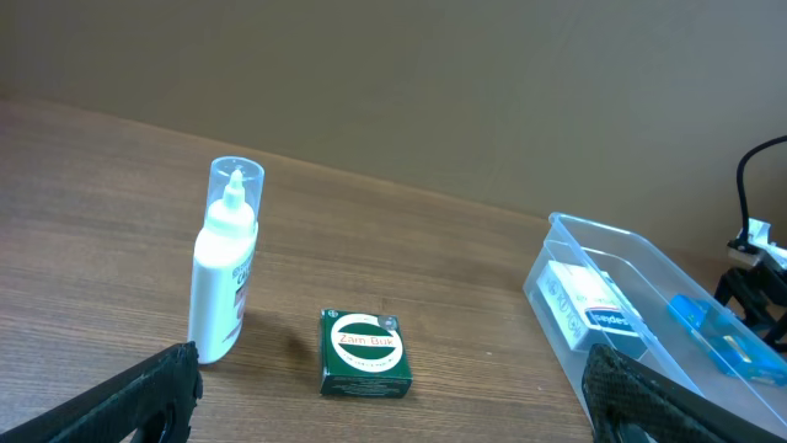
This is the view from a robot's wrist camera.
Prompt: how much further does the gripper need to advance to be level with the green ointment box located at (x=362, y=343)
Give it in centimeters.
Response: Around 15.4 centimeters.

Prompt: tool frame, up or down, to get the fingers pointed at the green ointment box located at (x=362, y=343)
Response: Down.

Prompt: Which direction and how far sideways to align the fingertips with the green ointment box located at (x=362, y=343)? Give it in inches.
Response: 0.9 inches to the left.

